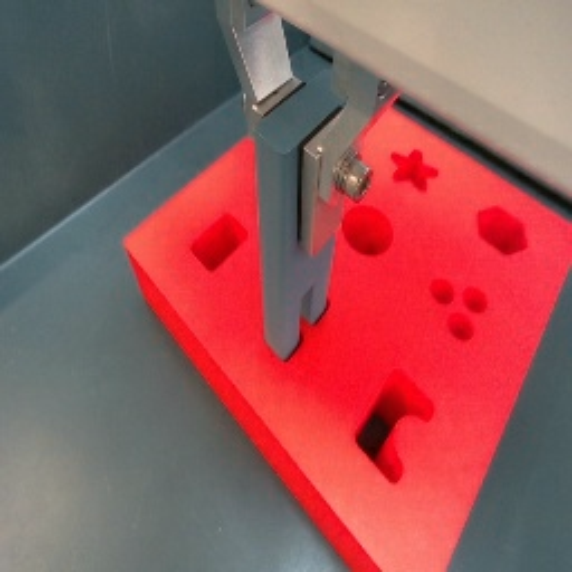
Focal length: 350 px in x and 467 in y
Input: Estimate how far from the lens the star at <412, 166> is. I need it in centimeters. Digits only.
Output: 28.7
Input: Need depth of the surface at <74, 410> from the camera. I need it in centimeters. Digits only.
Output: 23.4
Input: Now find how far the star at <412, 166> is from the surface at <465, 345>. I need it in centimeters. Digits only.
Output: 13.1
